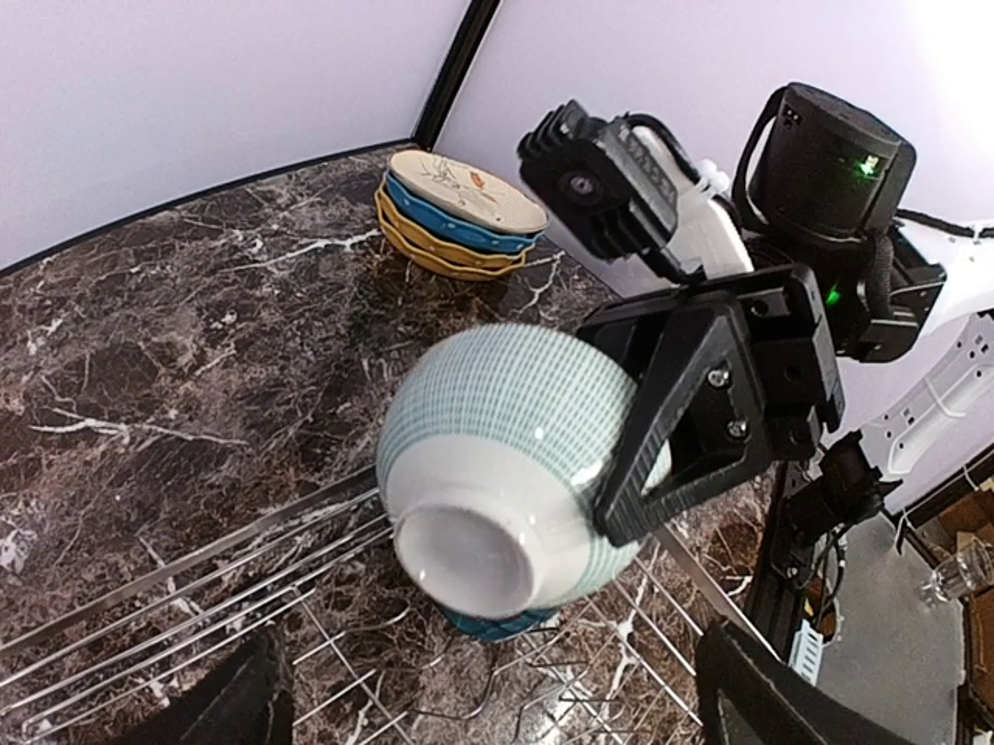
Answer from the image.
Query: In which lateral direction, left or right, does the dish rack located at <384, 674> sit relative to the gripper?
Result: left
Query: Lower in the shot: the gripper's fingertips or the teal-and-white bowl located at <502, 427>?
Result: the gripper's fingertips
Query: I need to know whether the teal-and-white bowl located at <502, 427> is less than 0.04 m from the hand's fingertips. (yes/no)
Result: no
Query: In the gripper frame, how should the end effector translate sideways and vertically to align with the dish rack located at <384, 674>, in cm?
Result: left by 7 cm, then down by 21 cm
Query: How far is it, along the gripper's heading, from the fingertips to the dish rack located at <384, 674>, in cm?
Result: 13 cm
